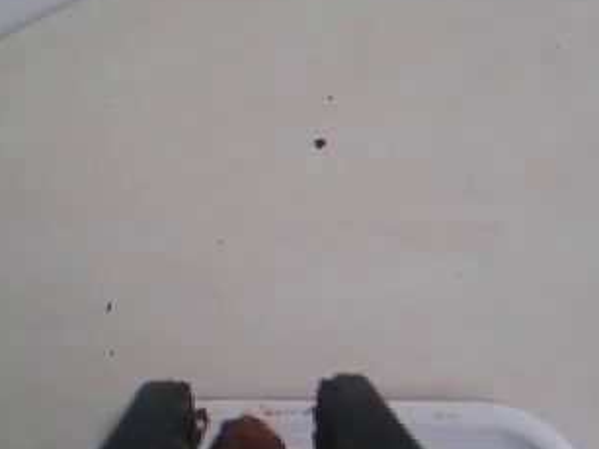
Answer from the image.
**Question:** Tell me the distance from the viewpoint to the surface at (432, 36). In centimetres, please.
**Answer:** Approximately 34.1 centimetres

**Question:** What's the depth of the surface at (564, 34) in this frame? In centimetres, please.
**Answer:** Approximately 31.0 centimetres

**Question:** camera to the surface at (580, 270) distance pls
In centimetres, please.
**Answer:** Approximately 29.1 centimetres

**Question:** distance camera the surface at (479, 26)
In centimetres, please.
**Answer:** Approximately 33.0 centimetres

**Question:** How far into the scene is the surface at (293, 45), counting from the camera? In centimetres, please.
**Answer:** Approximately 38.1 centimetres

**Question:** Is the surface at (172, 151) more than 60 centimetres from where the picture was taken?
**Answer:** No

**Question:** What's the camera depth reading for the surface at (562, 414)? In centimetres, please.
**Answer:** Approximately 28.6 centimetres

